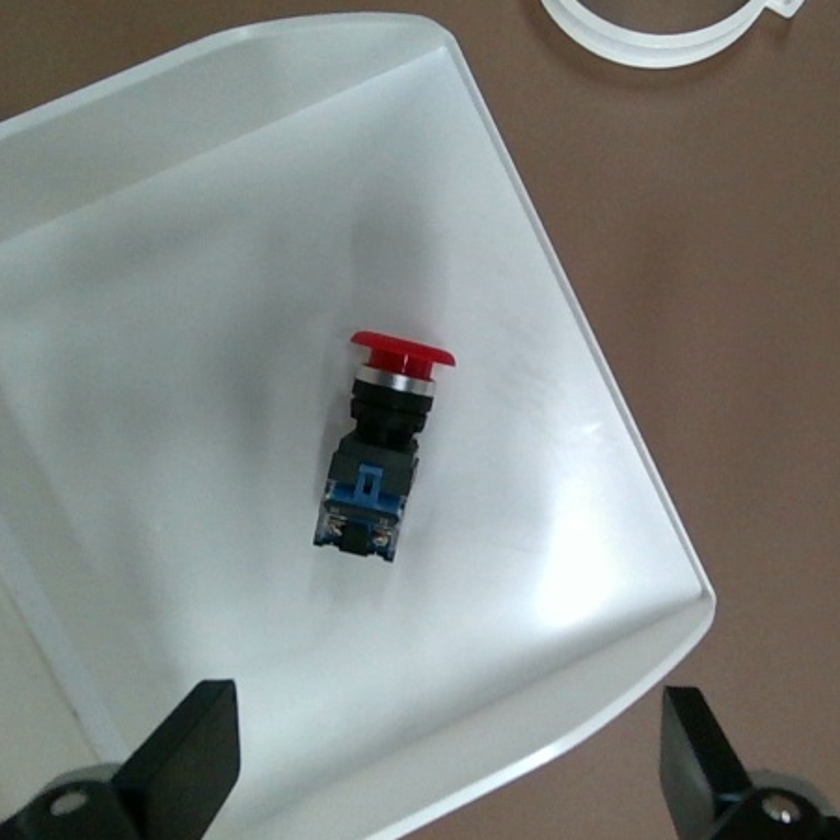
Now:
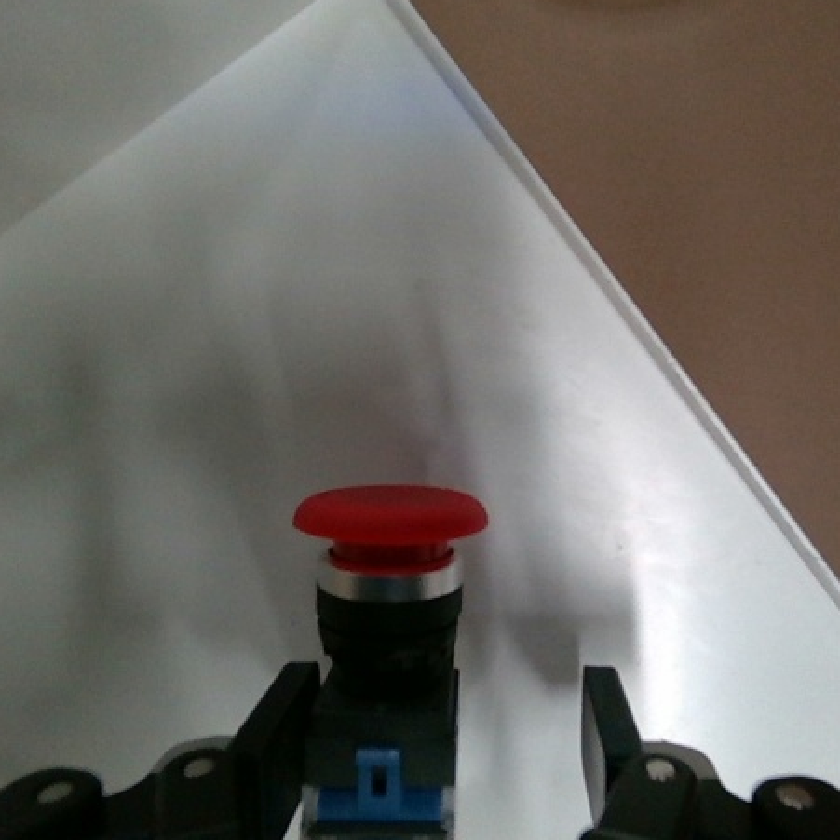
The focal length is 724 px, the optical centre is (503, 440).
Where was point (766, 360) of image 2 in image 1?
[666, 352]
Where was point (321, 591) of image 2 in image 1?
[357, 379]
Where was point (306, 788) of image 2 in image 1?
[327, 481]
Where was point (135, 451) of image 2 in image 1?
[256, 292]
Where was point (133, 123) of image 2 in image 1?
[300, 104]
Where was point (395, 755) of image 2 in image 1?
[380, 472]
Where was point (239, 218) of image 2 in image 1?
[347, 171]
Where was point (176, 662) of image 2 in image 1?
[252, 421]
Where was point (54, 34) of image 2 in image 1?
[287, 56]
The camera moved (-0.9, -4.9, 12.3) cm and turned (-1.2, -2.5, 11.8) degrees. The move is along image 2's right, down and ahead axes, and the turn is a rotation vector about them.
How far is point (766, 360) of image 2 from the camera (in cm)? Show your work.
Match in image 1: (666, 352)
Lens distortion: small
Without the rotation = (666, 352) rotated by (1.2, 2.5, -11.8) degrees = (676, 300)
Parallax in x = 676 − 766 = -90 px
Pixels from centre = 676 − 503 = 173 px
Depth = (focal length × move right − pixels from centre × move ahead) / parallax = (724 × (-0.9) − 173 × 12.3) / (-90) = (-651.6 − 2127.9) / (-90) = -2779.5 / (-90) = 30.9 cm
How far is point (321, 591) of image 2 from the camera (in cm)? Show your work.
Match in image 1: (357, 379)
Lens distortion: small
Without the rotation = (357, 379) rotated by (1.2, 2.5, -11.8) degrees = (378, 392)
Parallax in y = 392 − 591 = -199 px
Pixels from centre = 392 − 440 = -48 px
Depth = (focal length × move down − pixels from centre × move ahead) / parallax = (724 × (-4.9) − (-48) × 12.3) / (-199) = (-3547.6 − (-590.4)) / (-199) = -2957.2 / (-199) = 14.9 cm
